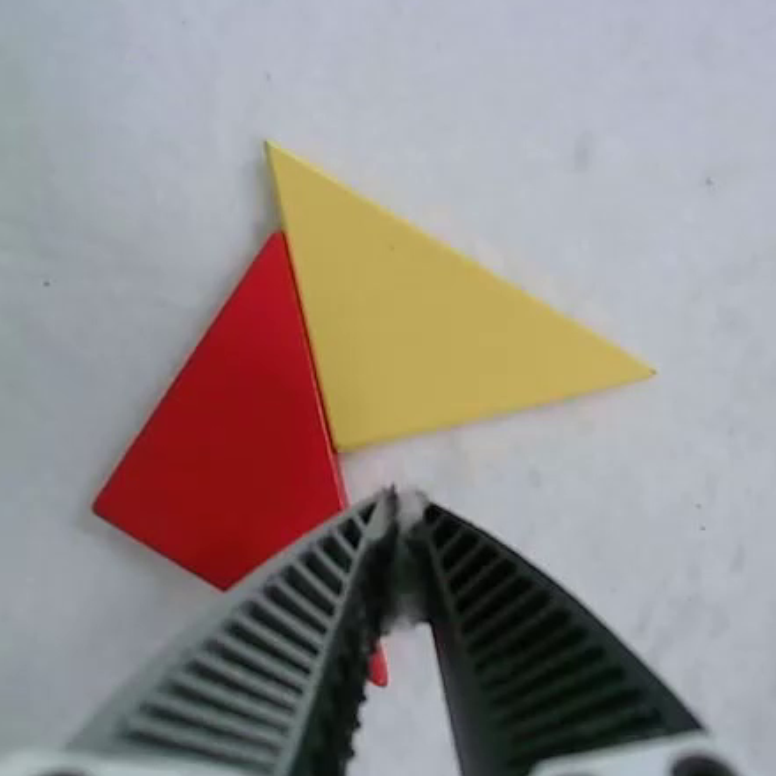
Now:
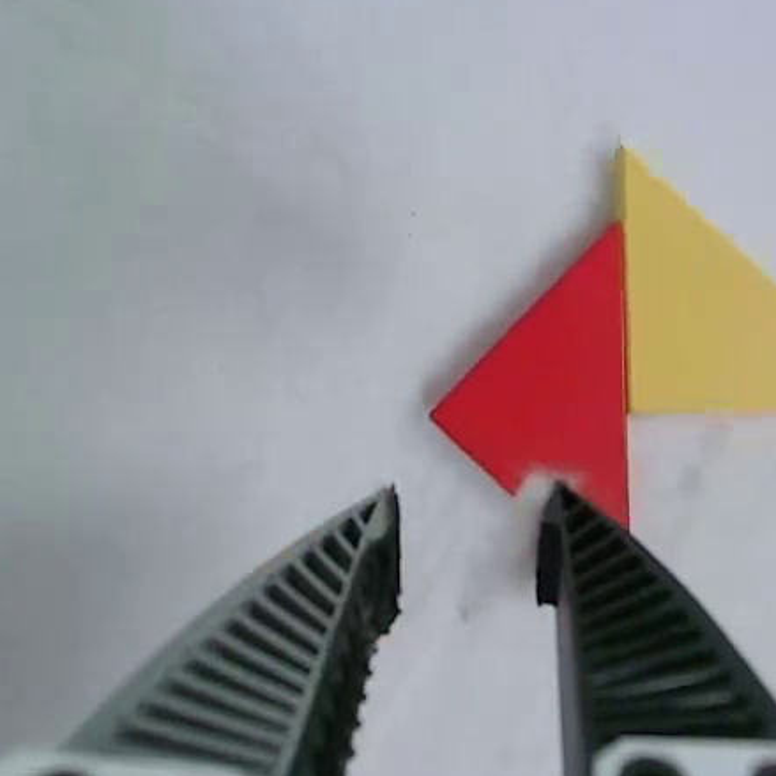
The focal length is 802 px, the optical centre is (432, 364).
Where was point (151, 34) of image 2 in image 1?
out of view
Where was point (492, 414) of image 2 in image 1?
[173, 491]
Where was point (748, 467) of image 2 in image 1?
[497, 484]
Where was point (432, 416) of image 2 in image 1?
[95, 510]
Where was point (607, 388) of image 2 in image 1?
[303, 427]
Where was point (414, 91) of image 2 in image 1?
[14, 134]
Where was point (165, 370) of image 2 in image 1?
out of view
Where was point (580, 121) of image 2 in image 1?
[213, 128]
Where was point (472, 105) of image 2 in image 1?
[86, 136]
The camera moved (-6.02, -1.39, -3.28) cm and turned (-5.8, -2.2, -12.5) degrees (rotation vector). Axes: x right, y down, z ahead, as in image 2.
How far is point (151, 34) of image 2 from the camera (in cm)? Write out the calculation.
Same point in image 1: out of view, so can't triangulate
Depth by eye: about 19.1 cm
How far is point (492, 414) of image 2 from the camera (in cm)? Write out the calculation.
Same point in image 1: (173, 491)
Lens distortion: small
Without the rotation = (173, 491) rotated by (5.8, 2.2, 12.5) degrees = (196, 354)
Shift in x = 196 - 492 = -296 px
Pixels from centre = 196 - 432 = -236 px
Depth = (focal length * move right - pixels from centre * move ahead) / shift = (802 * (-6.02) - (-236) * (-3.28)) / (-296) = (-4828.04 - 774.08) / (-296) = -5602.12 / (-296) = 18.9 cm
